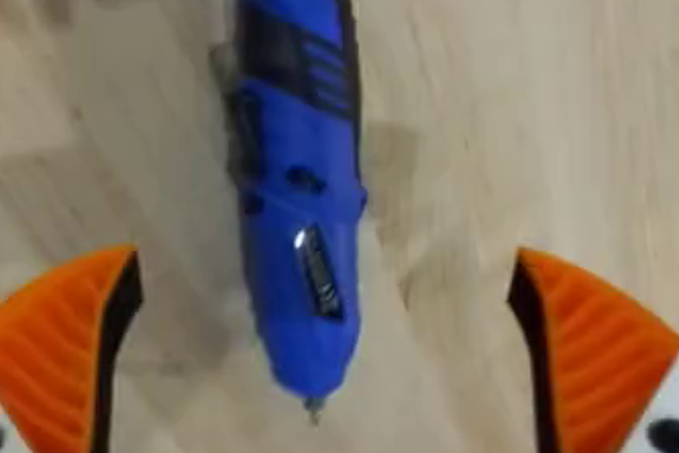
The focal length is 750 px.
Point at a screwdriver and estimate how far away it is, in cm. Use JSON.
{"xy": [300, 198], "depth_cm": 29.4}
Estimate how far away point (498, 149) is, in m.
0.37
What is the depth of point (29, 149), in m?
0.29
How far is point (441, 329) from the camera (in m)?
0.41
